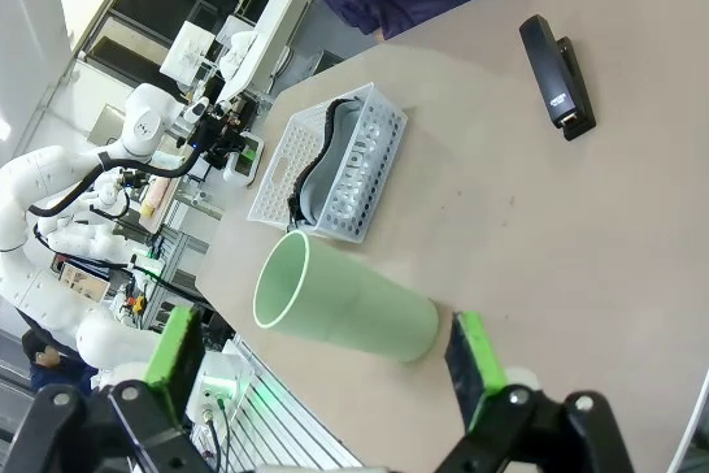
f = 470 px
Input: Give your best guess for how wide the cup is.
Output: 7.4 cm.
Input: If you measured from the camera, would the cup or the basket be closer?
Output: The cup.
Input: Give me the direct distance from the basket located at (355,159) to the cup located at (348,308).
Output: 26.8 cm.
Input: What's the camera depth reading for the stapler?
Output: 35.5 cm.
